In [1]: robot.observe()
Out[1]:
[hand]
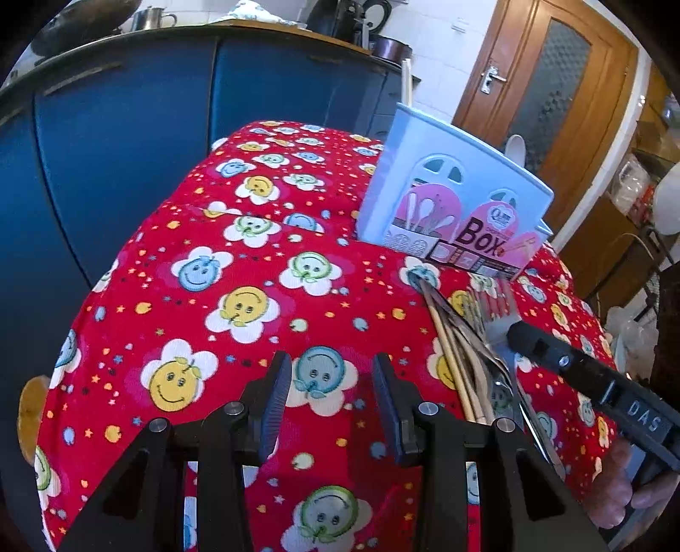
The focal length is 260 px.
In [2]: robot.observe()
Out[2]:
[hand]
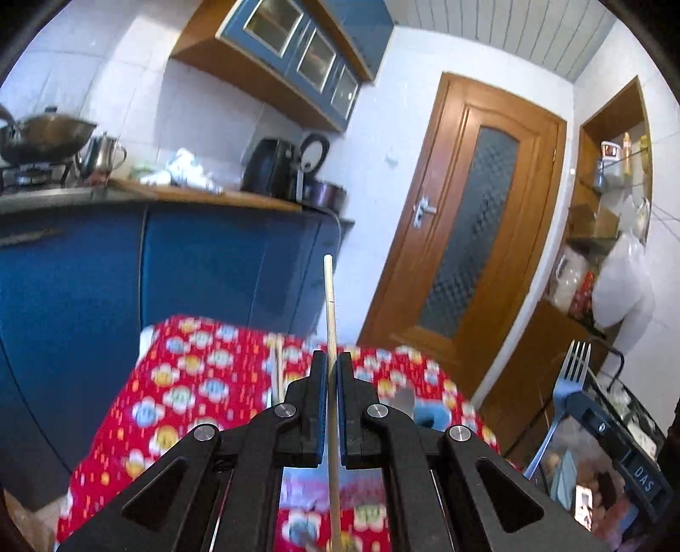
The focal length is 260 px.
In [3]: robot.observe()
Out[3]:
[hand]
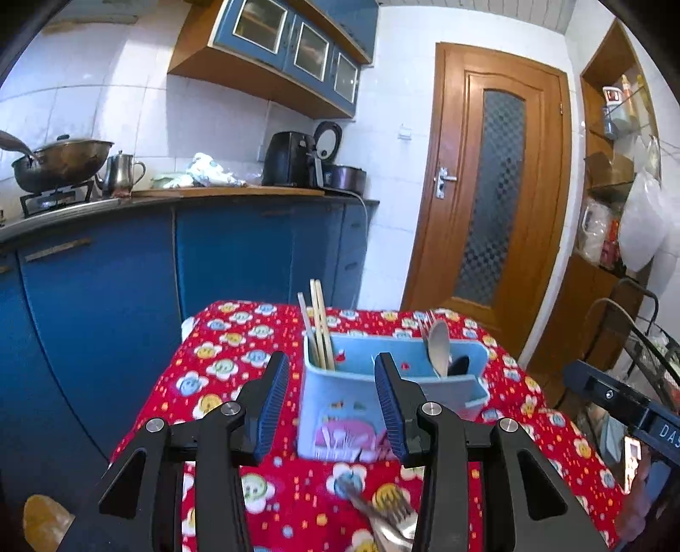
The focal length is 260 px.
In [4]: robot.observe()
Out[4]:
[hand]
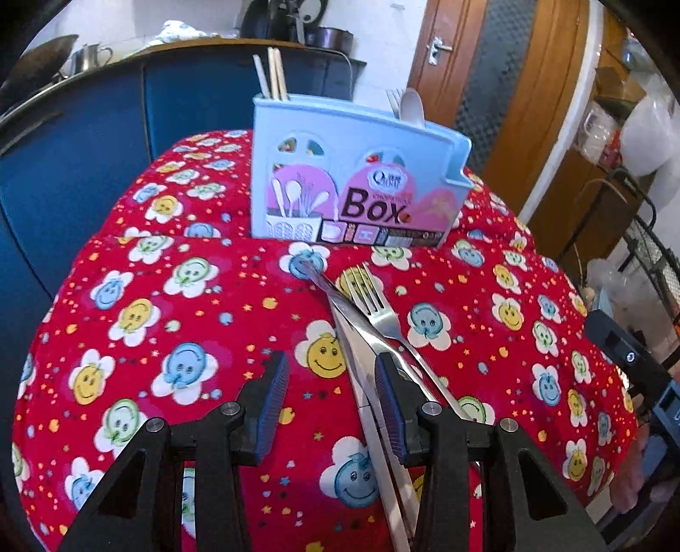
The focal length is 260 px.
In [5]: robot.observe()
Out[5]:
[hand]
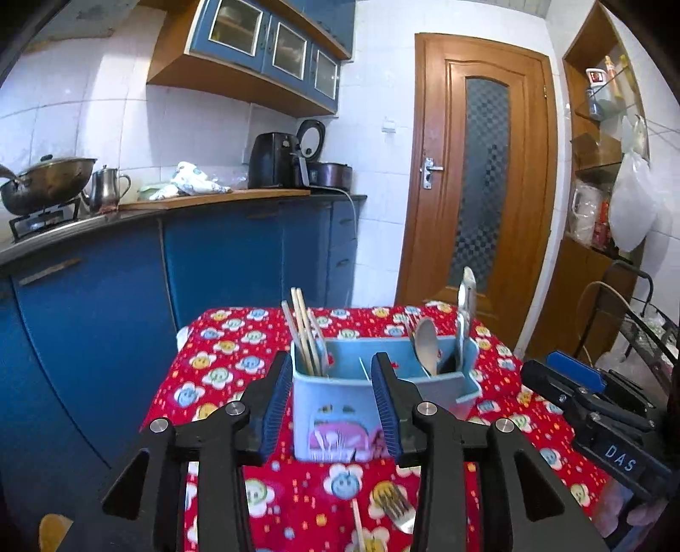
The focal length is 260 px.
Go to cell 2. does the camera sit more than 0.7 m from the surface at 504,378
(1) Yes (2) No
(1) Yes
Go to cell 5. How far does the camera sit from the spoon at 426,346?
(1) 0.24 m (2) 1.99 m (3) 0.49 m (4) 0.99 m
(1) 0.24 m
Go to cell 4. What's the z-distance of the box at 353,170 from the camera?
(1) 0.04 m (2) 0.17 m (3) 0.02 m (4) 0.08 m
(2) 0.17 m
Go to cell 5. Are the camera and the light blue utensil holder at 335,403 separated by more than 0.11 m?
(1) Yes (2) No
(1) Yes
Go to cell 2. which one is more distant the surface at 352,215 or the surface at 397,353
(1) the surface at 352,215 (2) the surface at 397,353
(1) the surface at 352,215
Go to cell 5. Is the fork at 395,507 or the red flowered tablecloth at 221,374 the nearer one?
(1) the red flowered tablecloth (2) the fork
(2) the fork
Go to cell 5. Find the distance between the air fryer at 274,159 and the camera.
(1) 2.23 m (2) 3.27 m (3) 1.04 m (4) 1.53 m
(3) 1.04 m
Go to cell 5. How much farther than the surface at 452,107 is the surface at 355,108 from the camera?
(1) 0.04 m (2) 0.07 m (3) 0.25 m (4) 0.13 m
(3) 0.25 m
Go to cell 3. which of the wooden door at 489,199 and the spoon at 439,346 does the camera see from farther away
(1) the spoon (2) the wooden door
(2) the wooden door
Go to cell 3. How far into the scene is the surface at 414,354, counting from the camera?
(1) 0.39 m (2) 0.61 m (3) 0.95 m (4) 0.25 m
(4) 0.25 m
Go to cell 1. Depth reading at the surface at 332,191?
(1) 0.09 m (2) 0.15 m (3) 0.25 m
(3) 0.25 m
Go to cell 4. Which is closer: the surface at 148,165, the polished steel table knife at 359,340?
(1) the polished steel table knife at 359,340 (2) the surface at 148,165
(1) the polished steel table knife at 359,340
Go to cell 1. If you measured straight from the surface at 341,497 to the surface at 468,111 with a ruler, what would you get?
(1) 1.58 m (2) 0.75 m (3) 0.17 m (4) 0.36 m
(1) 1.58 m
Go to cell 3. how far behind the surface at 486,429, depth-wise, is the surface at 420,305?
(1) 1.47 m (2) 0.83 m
(1) 1.47 m
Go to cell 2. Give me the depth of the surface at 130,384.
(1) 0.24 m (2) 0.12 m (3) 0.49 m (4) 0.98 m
(1) 0.24 m
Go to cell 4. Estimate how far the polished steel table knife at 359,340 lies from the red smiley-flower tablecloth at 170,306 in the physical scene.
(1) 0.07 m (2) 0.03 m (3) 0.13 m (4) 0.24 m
(3) 0.13 m
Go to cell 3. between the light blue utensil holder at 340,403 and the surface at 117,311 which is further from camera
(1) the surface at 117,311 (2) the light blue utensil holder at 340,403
(1) the surface at 117,311
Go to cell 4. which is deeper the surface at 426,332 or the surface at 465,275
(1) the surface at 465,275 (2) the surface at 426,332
(1) the surface at 465,275
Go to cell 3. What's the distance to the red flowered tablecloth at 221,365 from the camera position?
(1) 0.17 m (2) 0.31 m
(2) 0.31 m
